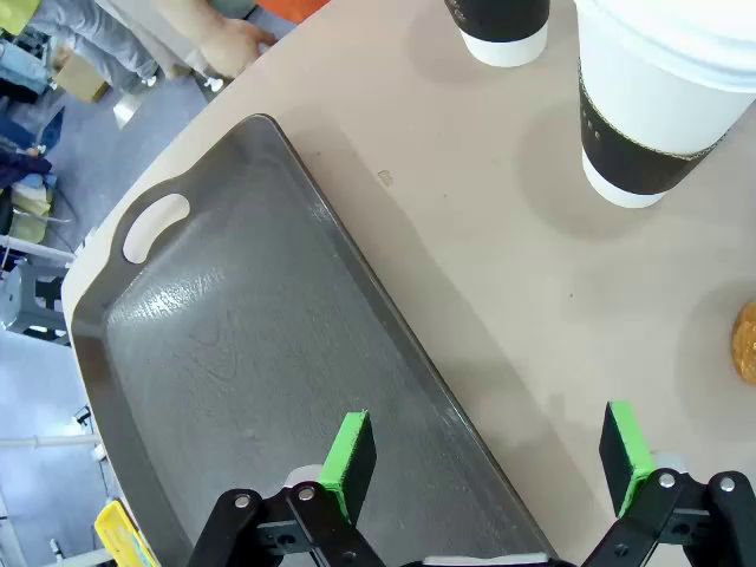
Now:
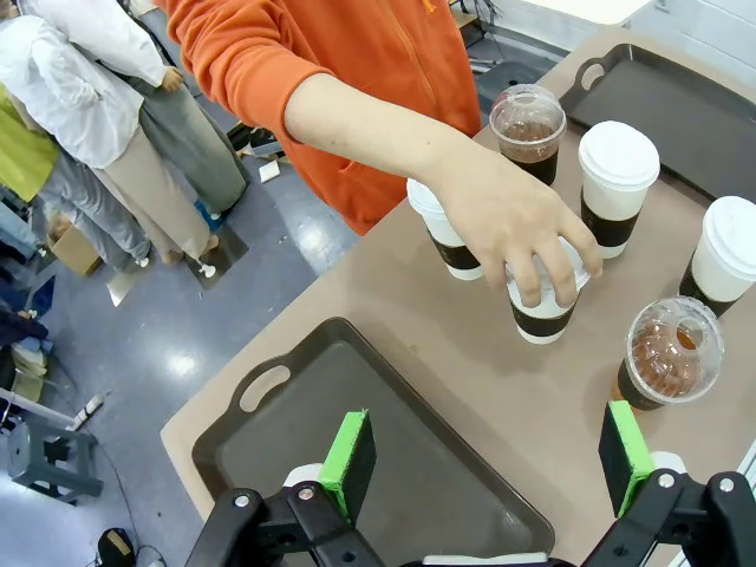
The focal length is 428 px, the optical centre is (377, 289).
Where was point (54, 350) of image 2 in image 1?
[59, 183]
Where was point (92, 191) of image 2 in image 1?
[90, 12]
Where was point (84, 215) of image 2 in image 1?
[83, 39]
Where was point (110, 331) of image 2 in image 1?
[112, 157]
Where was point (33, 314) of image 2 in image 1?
[42, 150]
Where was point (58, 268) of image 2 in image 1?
[68, 99]
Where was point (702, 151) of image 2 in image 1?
out of view
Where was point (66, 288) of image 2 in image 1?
[74, 118]
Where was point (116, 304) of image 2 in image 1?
[120, 128]
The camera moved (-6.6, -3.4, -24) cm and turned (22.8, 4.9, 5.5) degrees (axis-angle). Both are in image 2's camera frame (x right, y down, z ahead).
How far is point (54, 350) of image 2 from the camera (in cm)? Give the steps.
In image 1: (59, 183)
Lens distortion: too large to triangulate
Depth by eye ≈ 222.0 cm
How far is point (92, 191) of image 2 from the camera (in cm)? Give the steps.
In image 1: (90, 12)
Lens distortion: too large to triangulate
Depth by eye ≈ 180.4 cm
